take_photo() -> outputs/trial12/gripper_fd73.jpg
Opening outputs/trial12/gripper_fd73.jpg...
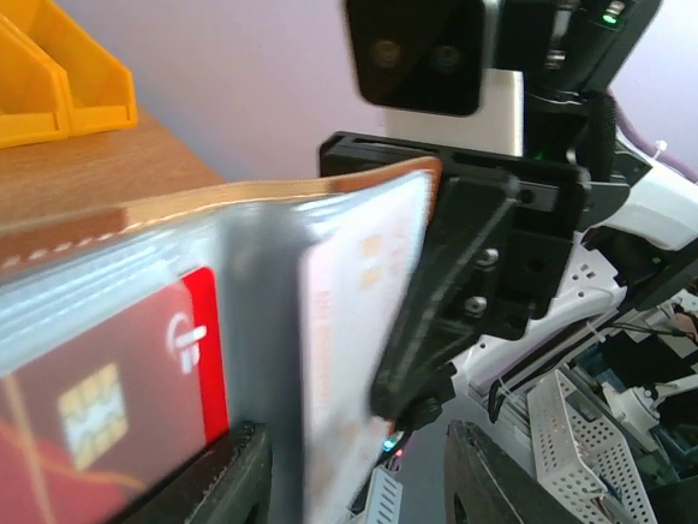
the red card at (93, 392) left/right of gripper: left
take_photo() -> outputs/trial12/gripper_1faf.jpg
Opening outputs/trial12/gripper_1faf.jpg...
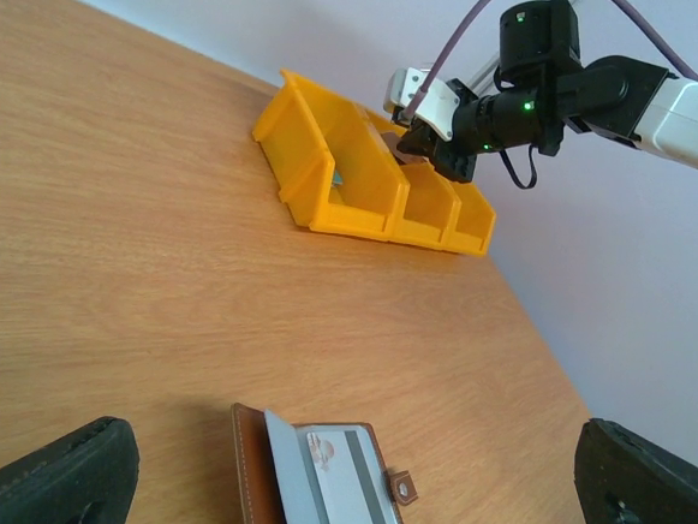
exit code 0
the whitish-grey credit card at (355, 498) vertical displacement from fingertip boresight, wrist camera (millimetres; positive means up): -194
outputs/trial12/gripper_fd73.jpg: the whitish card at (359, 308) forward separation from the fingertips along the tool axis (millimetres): 20
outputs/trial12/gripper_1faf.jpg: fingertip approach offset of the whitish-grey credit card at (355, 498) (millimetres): 146
